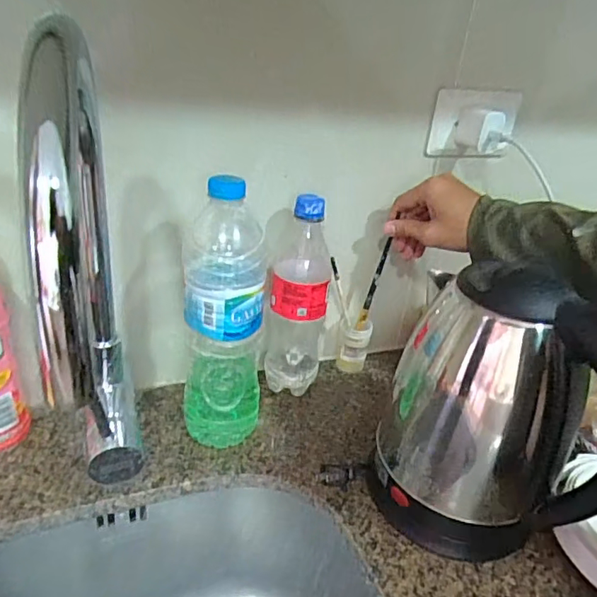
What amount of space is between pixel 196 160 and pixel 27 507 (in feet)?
1.171

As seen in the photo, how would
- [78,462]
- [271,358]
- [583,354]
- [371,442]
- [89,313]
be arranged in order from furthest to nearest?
[271,358], [371,442], [78,462], [89,313], [583,354]

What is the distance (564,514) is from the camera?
40.1cm

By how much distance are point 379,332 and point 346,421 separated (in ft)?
0.539

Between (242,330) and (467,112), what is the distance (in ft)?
1.134

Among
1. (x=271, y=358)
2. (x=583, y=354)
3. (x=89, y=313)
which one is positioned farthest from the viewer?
(x=271, y=358)

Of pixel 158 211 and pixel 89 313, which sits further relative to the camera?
pixel 158 211

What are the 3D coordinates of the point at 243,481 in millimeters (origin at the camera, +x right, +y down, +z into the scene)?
(-54, 180, 504)

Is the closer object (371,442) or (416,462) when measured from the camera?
(416,462)

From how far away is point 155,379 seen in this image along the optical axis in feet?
1.950

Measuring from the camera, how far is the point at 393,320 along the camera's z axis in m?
0.703

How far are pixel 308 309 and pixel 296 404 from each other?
0.413 ft

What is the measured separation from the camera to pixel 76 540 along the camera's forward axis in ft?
1.889

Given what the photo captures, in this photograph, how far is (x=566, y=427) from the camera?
1.303 feet

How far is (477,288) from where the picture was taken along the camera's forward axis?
15.34 inches

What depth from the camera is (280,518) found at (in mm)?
544

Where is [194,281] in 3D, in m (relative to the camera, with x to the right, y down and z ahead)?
(-0.089, -0.015, 0.442)

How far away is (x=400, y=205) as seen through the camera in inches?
22.12

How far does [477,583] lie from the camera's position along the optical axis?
0.426 metres

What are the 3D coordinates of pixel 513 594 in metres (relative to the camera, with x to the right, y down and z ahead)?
(0.176, 0.243, 0.421)

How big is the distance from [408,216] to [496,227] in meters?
0.104

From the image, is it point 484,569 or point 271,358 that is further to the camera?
point 271,358

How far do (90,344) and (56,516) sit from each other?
0.153m
